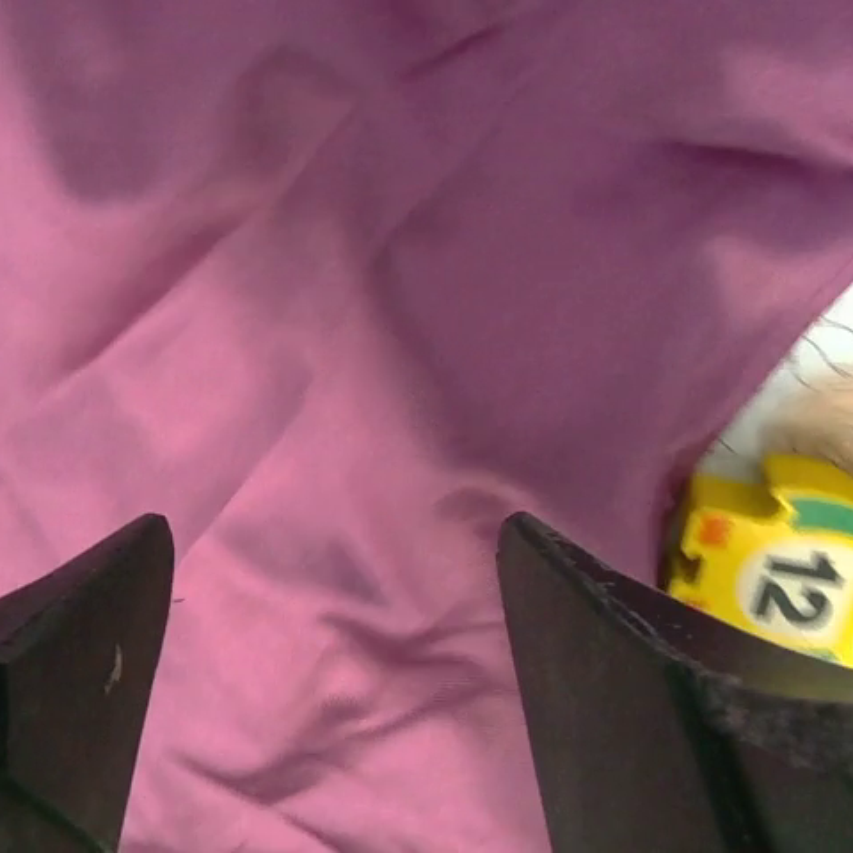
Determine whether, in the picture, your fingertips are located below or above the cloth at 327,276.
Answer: Below.
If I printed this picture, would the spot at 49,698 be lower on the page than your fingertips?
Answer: Yes.
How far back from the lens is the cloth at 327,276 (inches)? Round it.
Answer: Roughly 8 in.
